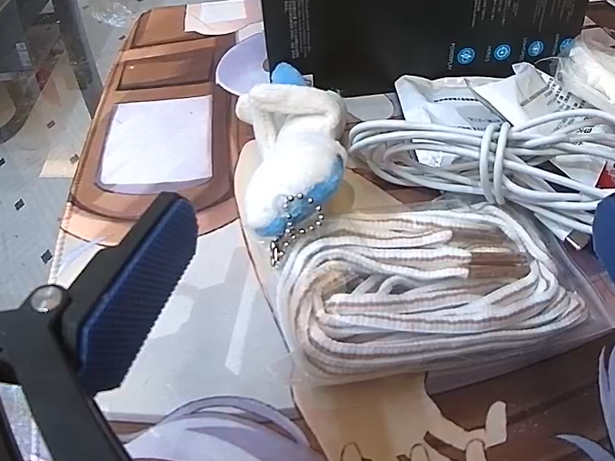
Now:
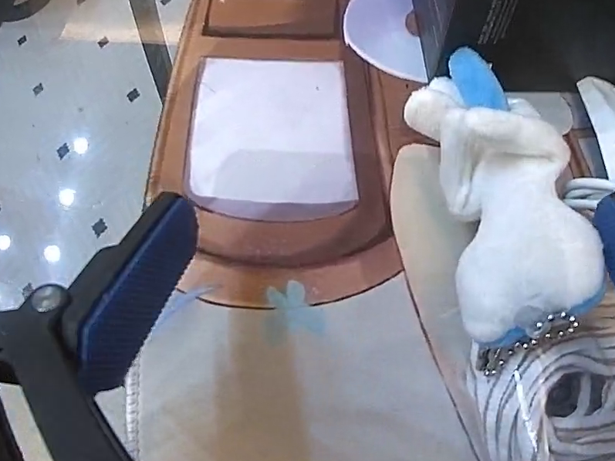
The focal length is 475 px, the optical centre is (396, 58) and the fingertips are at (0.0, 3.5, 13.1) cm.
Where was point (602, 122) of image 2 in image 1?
[407, 103]
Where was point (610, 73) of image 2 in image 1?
[426, 70]
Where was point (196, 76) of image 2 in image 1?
[110, 115]
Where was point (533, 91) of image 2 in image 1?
[360, 95]
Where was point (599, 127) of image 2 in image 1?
[405, 107]
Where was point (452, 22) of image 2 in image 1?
[270, 46]
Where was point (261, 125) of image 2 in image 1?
[150, 139]
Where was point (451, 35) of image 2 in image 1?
[271, 56]
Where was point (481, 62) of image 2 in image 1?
[292, 69]
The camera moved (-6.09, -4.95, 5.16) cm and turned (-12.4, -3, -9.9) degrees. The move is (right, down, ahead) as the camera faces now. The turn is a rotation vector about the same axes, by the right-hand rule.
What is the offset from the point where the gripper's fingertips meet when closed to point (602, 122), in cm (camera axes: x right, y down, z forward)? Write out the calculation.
Match in image 1: (407, 103)
Lens distortion: too large to triangulate
Estimated depth ≈ 16.9 cm
Right of the camera ≈ 7.9 cm
Down from the camera ≈ 2.5 cm
Offset = (right, down, depth) − fingertips = (7.9, 2.5, 16.9) − (0.0, 3.5, 13.1) = (7.9, -1.0, 3.8) cm
Would closing now pinch that exact spot? no
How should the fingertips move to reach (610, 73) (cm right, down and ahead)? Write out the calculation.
Match in image 1: (426, 70)
Lens distortion: too large to triangulate
Estimated depth ≈ 18.7 cm
Right of the camera ≈ 9.1 cm
Down from the camera ≈ 0.7 cm
Offset = (right, down, depth) − fingertips = (9.1, 0.7, 18.7) − (0.0, 3.5, 13.1) = (9.1, -2.8, 5.6) cm
Would closing now pinch that exact spot? no
